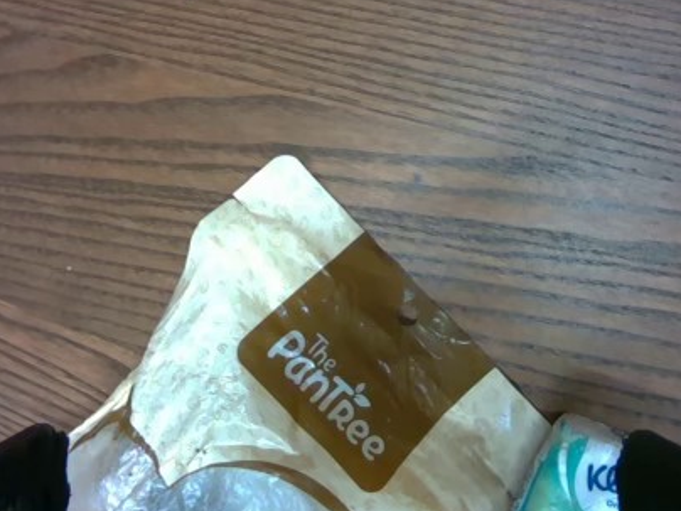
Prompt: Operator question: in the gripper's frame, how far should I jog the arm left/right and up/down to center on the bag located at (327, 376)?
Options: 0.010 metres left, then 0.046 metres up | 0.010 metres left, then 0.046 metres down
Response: 0.010 metres left, then 0.046 metres down

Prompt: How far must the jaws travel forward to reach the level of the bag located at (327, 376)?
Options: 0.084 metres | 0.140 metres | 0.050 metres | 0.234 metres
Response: 0.084 metres

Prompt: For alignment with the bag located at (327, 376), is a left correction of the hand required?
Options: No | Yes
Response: Yes

